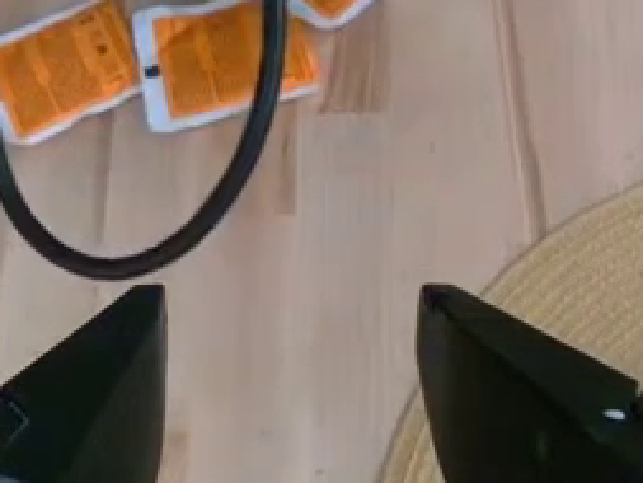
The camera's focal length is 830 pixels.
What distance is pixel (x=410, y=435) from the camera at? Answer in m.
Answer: Approximately 0.331 m
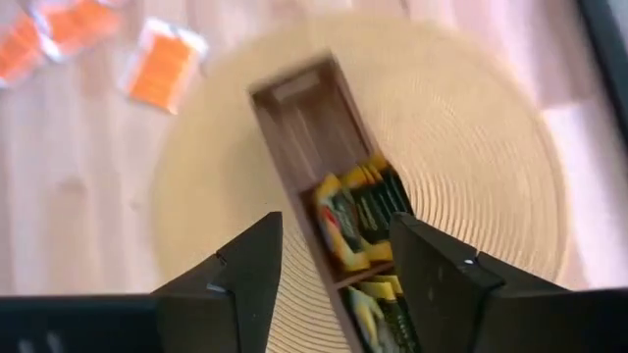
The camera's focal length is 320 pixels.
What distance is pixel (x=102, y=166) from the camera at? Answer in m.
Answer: Approximately 0.329 m
